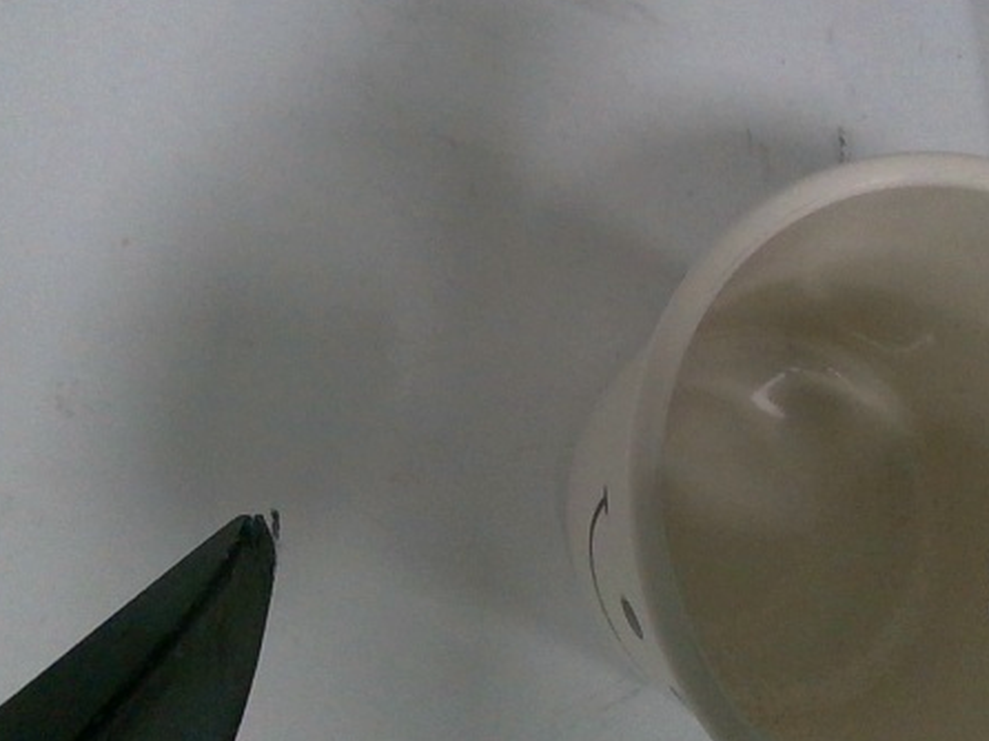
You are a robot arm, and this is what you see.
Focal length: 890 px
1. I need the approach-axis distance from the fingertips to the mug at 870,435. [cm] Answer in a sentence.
The approach depth from the fingertips to the mug at 870,435 is about 8.4 cm.
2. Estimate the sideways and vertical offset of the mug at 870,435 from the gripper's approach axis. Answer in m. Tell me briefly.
It's 0.067 m right and 0.049 m down.
